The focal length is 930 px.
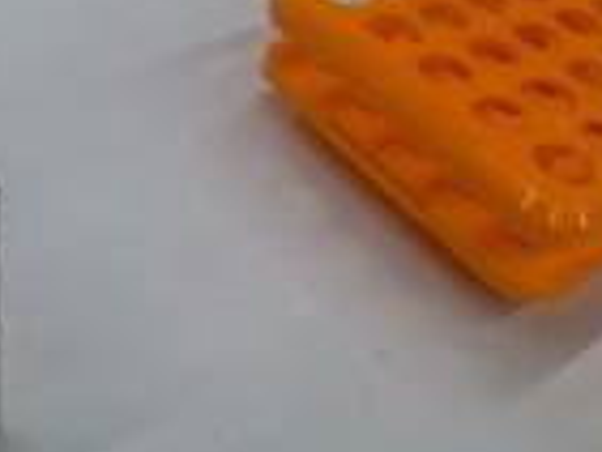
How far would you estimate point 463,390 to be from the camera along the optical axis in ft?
0.811

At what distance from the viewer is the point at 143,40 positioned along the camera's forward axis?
0.329m

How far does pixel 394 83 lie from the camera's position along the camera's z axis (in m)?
0.257

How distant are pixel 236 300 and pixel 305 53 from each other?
0.257 ft

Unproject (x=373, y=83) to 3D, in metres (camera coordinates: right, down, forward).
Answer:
(0.021, -0.041, 0.260)

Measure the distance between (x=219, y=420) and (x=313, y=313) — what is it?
0.043 m

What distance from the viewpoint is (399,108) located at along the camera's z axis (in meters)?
0.256

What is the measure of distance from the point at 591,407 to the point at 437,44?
112 mm

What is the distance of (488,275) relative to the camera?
25.6 cm

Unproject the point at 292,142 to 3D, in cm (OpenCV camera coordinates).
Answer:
(-0.2, -2.8, 30.4)

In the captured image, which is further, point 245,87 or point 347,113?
point 245,87

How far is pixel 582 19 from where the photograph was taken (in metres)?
0.308

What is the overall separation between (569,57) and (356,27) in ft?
0.228

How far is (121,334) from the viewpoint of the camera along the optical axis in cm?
23.8

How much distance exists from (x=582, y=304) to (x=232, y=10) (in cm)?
17.1

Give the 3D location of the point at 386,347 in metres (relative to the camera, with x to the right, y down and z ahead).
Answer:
(0.023, 0.032, 0.252)

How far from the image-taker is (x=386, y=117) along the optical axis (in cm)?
26.0

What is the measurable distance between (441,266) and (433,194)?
0.080 feet

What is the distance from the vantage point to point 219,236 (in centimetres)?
26.9
